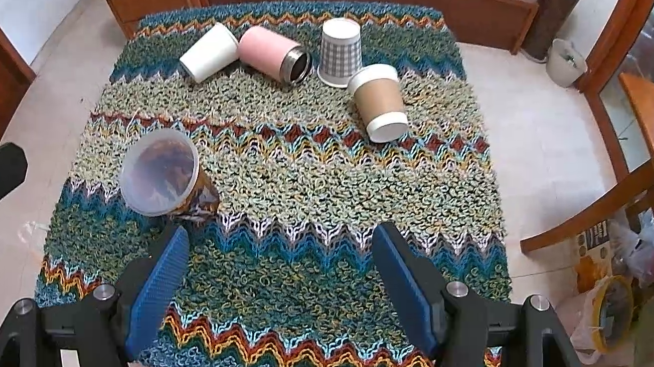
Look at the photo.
Query: If a robot told to pick up whichever of the white paper cup @ (x=214, y=51) or the printed cup @ (x=375, y=85) is on the left grabbed the wrong one, which did it grab? Format: JSON
Result: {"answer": "the printed cup"}
Query: If the arm is centered on the printed cup @ (x=375, y=85) and needs to be centered on the white paper cup @ (x=214, y=51), does it move right or left in the camera view? Format: JSON
Result: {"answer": "left"}
